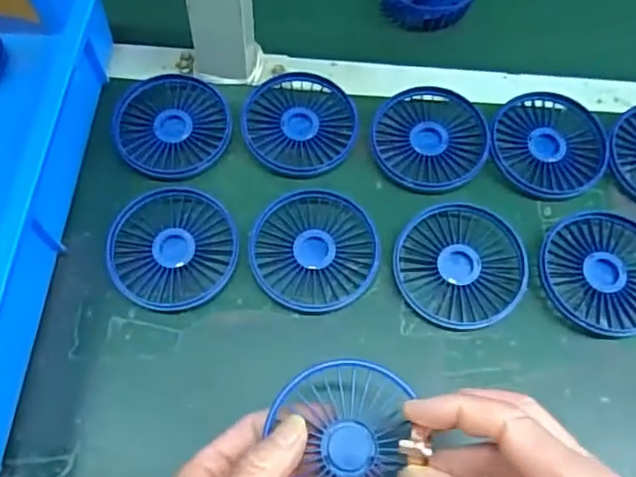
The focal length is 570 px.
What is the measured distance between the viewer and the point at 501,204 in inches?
16.98

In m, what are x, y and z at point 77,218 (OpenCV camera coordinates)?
(-0.173, -0.015, 0.411)

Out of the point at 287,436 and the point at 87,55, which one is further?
the point at 87,55

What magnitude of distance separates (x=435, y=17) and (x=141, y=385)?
399 mm

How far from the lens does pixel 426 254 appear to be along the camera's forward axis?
0.401 m

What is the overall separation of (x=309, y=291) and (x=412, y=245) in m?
0.080

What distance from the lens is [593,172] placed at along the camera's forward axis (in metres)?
0.434

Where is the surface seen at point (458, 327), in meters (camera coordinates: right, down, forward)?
(0.093, 0.059, 0.383)

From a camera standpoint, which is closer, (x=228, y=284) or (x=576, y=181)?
(x=228, y=284)

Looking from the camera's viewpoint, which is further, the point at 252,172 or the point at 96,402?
the point at 252,172

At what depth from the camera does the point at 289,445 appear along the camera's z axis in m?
0.281

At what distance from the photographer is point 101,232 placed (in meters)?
0.405

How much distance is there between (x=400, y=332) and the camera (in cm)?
38.6

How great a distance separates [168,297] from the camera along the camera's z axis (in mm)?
387

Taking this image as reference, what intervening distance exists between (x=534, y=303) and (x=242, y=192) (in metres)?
0.220

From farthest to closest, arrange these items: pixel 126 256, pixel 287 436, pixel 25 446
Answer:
1. pixel 126 256
2. pixel 25 446
3. pixel 287 436

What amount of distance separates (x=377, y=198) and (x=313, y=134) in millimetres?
70

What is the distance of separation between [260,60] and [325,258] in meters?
0.188

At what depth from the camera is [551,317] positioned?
392 mm

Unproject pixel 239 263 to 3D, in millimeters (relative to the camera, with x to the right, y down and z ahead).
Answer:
(-54, 17, 393)

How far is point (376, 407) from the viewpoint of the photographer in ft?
0.985

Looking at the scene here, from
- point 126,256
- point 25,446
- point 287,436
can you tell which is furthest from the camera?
point 126,256

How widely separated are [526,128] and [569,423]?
0.217 metres
